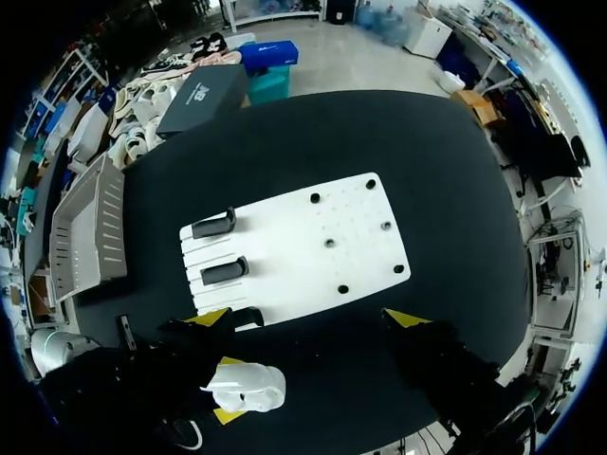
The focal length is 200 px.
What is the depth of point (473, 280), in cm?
25.7
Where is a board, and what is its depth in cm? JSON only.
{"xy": [313, 237], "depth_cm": 25.2}
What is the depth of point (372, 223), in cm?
25.6
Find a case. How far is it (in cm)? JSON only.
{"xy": [248, 387], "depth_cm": 8.7}
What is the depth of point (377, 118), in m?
0.291
